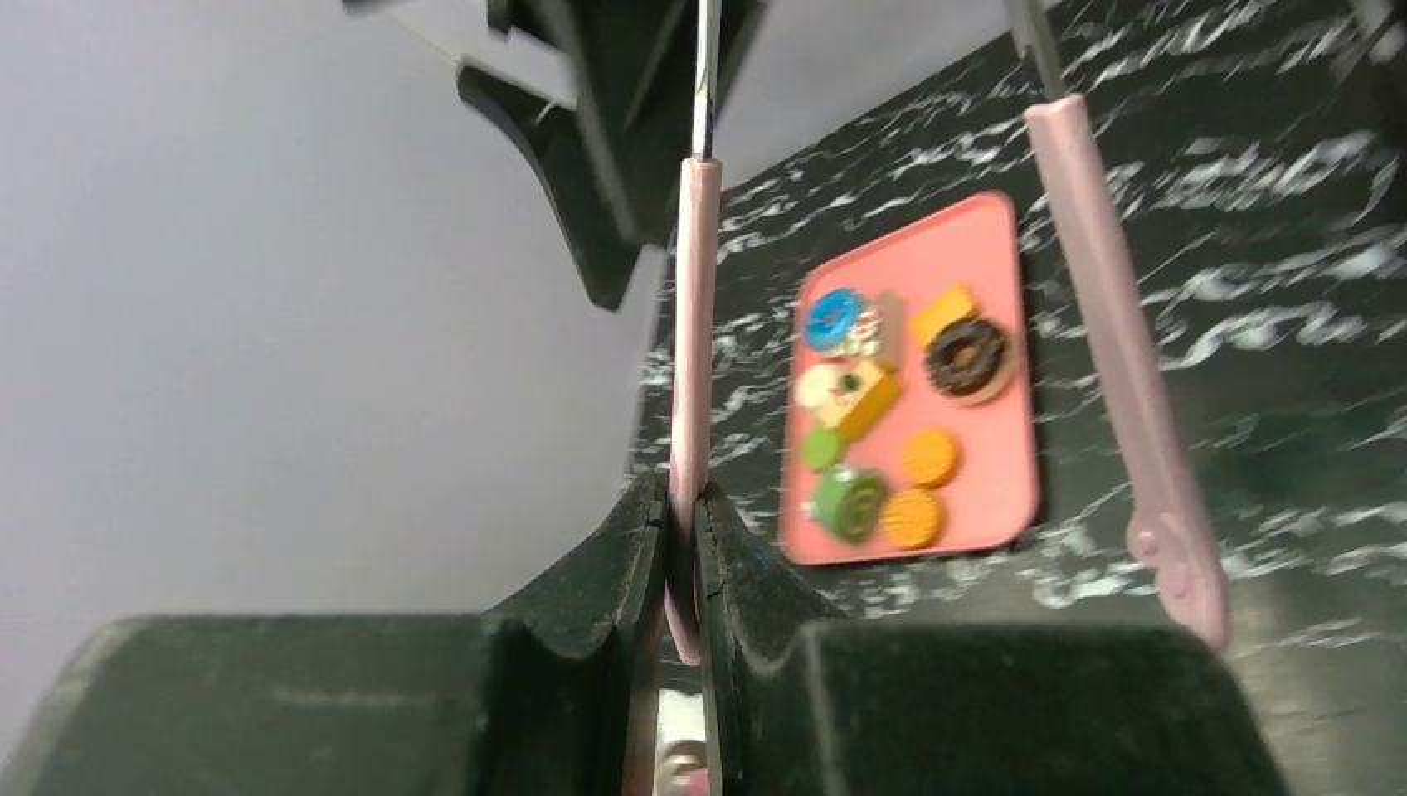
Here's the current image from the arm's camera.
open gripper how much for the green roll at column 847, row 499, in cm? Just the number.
5.4
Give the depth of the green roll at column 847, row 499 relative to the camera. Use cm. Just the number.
55.4
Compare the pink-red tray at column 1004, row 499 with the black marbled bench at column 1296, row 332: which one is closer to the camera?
black marbled bench
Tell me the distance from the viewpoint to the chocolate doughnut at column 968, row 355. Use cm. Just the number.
54.6
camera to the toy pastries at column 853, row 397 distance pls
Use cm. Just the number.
60.0
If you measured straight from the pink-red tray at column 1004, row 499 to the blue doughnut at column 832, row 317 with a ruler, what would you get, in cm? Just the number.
23.6
